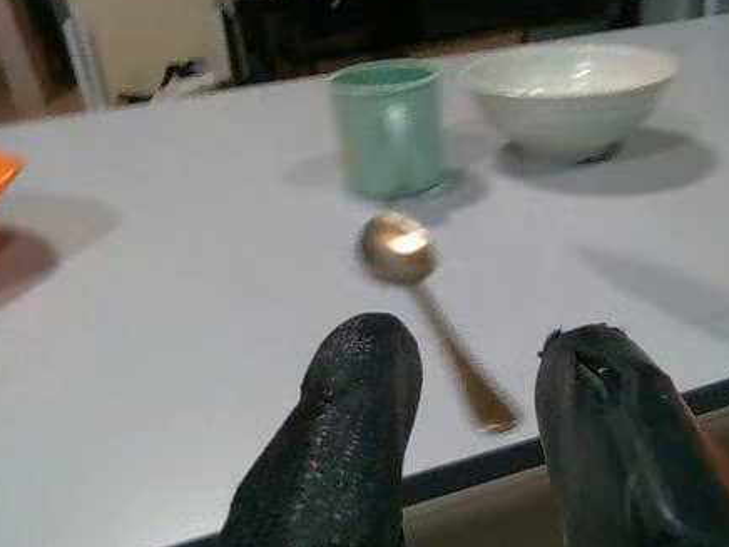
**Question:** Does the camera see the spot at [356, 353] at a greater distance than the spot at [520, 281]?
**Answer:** nope

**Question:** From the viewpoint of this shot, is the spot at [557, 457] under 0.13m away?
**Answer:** yep

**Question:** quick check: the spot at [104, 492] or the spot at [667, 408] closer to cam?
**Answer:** the spot at [667, 408]

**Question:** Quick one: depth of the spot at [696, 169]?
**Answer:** about 0.475m

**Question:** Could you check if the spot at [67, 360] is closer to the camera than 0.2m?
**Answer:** nope

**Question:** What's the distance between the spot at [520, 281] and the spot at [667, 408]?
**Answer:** about 0.305m

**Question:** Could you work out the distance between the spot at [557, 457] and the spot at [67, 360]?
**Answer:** about 0.319m

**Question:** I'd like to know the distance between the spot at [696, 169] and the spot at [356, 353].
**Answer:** about 0.467m

